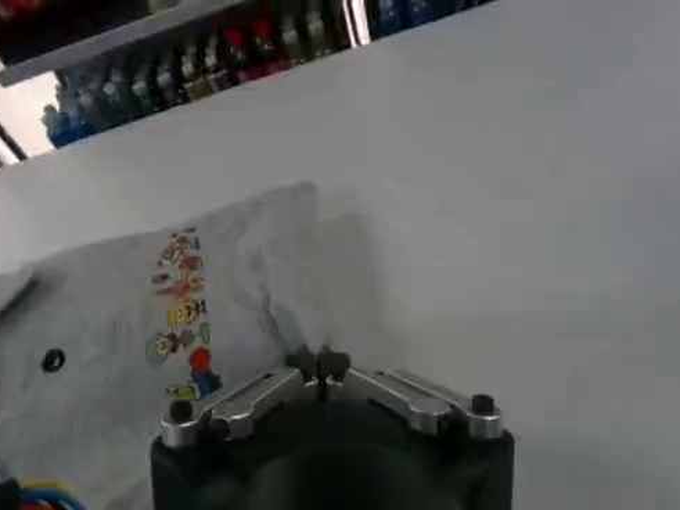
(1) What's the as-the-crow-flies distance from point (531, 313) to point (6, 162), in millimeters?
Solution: approx 2397 millimeters
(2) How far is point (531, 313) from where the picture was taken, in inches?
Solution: Its depth is about 9.3 inches.
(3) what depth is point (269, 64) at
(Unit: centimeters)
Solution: I'd say 122.3 centimeters.
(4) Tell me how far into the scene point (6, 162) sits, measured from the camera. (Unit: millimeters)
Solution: About 1956 millimeters.
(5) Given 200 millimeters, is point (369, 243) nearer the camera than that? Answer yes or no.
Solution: No.
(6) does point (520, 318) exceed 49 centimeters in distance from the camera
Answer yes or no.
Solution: No.
